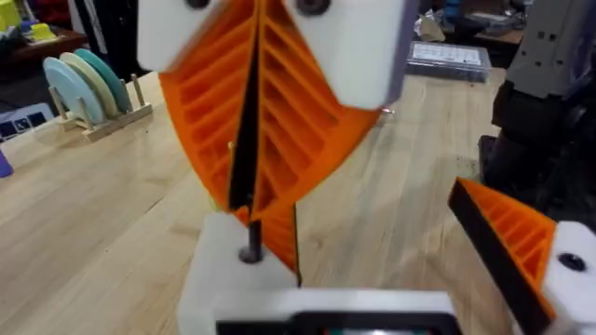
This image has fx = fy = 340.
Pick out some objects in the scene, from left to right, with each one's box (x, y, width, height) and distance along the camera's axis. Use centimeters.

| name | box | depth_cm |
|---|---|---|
| yellow object | [31, 23, 25, 18] | 133.1 |
| light blue plate | [43, 58, 62, 67] | 50.5 |
| pale yellow plate | [60, 52, 60, 66] | 50.9 |
| light blue plate | [74, 48, 56, 65] | 54.6 |
| clear plastic box | [406, 41, 86, 41] | 79.8 |

